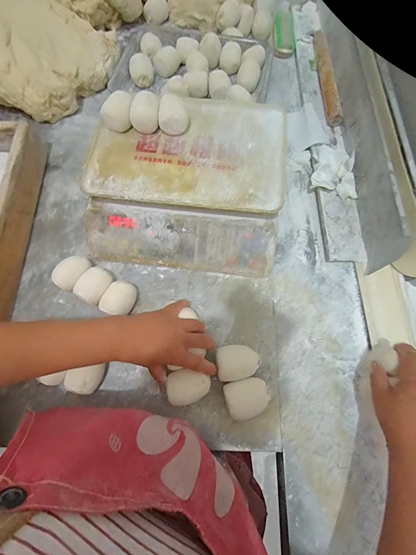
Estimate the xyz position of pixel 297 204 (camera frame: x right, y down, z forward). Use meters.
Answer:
(0.184, -0.150, 0.544)

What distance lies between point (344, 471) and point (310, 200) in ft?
1.565

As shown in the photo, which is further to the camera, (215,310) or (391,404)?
(215,310)

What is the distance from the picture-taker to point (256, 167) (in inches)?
17.62

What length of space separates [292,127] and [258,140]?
0.687 feet

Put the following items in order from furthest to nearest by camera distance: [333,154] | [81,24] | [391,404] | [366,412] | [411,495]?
[81,24], [333,154], [366,412], [391,404], [411,495]

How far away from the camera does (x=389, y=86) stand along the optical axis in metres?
0.509

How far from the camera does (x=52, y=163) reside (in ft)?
1.870

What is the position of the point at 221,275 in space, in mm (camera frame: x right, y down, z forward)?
(24, -4, 488)

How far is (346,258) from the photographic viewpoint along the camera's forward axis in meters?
0.495

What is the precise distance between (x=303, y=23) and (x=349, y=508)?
111.5cm

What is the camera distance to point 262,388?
0.398 m

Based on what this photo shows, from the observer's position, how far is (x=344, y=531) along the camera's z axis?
371mm

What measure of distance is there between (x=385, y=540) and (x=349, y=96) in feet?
2.439

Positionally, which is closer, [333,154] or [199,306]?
[199,306]

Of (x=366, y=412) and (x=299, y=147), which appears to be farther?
(x=299, y=147)

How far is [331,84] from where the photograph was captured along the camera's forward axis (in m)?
0.619

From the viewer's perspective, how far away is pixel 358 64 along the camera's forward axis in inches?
21.08

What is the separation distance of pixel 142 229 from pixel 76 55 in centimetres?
46.4

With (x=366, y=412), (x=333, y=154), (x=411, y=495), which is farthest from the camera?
(x=333, y=154)

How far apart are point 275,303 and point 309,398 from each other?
6.38 inches

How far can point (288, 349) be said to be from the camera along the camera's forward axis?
1.472ft

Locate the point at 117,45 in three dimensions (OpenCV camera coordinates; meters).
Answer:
(-0.220, -0.565, 0.645)
